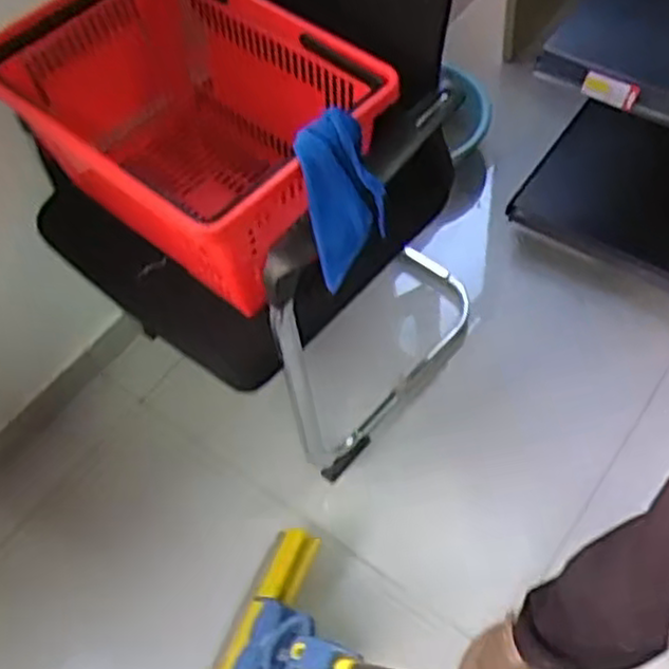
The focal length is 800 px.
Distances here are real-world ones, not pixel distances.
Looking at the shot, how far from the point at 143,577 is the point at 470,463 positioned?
0.63 metres

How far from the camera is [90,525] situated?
59.05 inches

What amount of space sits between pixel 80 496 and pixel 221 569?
28.9 centimetres

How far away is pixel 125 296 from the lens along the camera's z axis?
1120 millimetres

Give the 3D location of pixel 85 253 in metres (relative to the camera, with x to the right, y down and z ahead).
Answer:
(-0.346, -0.113, 1.136)

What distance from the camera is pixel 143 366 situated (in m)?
1.48

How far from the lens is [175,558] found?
4.889 ft

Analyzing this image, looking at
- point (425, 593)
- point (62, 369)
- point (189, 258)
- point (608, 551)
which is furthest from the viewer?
point (62, 369)

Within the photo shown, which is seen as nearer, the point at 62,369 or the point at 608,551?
the point at 608,551

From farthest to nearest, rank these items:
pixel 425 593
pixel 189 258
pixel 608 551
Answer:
pixel 425 593 → pixel 189 258 → pixel 608 551

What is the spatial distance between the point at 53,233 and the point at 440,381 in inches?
28.30

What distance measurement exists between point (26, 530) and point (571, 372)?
1.02 meters

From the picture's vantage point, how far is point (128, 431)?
1.51 m

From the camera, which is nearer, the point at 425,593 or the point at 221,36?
the point at 221,36

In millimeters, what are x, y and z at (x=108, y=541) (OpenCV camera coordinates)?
(-414, 381, 1506)

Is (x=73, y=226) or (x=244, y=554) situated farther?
(x=244, y=554)

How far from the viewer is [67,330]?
1392 millimetres

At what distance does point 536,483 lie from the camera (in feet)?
4.61

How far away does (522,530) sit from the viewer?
4.464ft

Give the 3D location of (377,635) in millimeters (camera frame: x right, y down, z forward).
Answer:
(68, 468, 1249)

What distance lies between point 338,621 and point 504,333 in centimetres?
61.5

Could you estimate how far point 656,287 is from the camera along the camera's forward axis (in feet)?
4.74

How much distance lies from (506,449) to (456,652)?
0.37m
